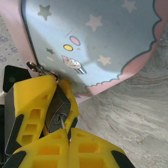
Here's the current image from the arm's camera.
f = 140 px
The Euclidean distance from the gripper fingertips to the pastel tin @ column 101, row 42 is 64 mm.
